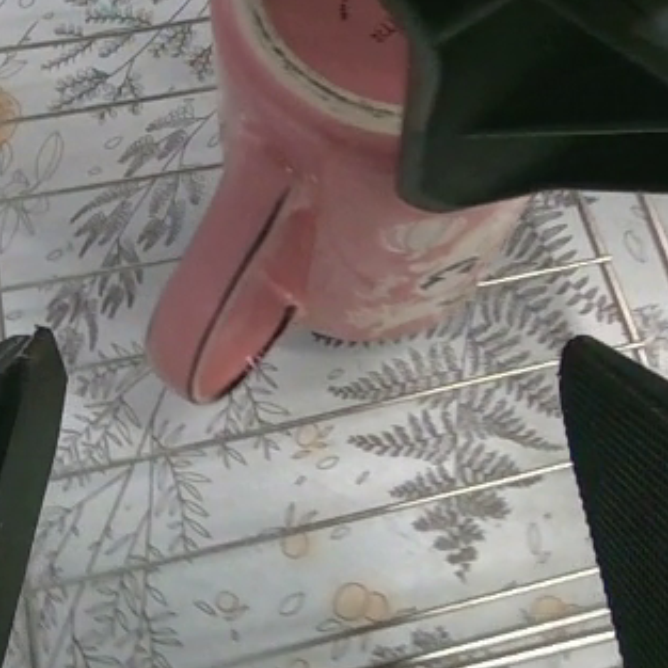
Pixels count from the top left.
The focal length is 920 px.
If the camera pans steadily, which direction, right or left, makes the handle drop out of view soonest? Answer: Right
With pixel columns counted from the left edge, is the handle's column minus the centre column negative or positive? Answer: Negative
